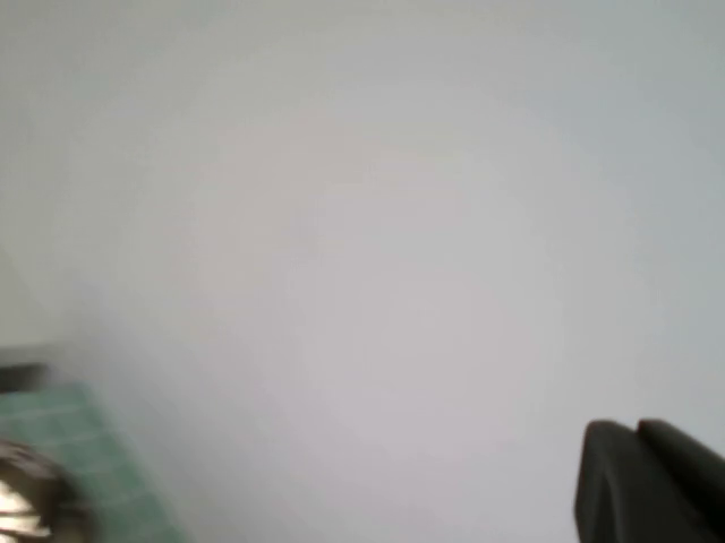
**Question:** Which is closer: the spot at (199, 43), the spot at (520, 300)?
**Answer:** the spot at (520, 300)

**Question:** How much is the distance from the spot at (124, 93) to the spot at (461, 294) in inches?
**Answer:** 17.9 inches

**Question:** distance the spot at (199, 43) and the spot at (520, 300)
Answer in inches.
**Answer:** 16.2 inches

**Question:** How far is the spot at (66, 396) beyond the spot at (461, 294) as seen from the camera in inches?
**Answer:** 11.4 inches

